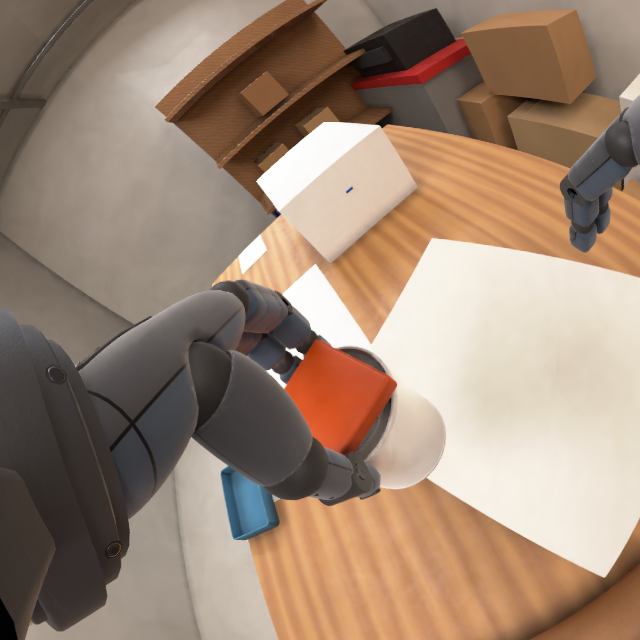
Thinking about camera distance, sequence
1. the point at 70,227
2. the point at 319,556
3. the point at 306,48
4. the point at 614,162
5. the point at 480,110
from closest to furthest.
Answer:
the point at 614,162
the point at 319,556
the point at 480,110
the point at 306,48
the point at 70,227

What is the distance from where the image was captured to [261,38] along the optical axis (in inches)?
46.52

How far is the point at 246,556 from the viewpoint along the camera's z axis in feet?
4.223

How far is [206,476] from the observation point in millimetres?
1817

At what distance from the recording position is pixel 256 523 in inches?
21.17

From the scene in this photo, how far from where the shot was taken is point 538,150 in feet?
3.638

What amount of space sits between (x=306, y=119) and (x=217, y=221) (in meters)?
1.218

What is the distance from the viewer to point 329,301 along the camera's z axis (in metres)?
0.763

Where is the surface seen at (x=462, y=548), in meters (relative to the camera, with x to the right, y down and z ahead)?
(0.202, 0.324, 0.310)

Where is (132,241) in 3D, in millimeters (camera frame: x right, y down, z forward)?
(-1703, -713, 2325)

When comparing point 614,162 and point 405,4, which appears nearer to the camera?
point 614,162

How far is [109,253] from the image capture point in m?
2.295

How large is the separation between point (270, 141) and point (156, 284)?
1.728m

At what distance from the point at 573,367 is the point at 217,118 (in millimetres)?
2260

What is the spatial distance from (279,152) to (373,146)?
53.12 inches

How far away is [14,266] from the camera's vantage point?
5.697ft

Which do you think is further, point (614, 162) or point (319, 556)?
point (319, 556)

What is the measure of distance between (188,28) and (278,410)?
2.828m

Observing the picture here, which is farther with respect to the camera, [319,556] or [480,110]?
[480,110]

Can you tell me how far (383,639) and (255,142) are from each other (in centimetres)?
245.3

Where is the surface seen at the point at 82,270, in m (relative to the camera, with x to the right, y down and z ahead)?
(-2.285, -0.476, 2.264)

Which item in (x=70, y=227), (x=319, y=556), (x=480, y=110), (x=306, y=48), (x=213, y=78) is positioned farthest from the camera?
(x=70, y=227)

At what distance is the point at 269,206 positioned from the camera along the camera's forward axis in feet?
6.223
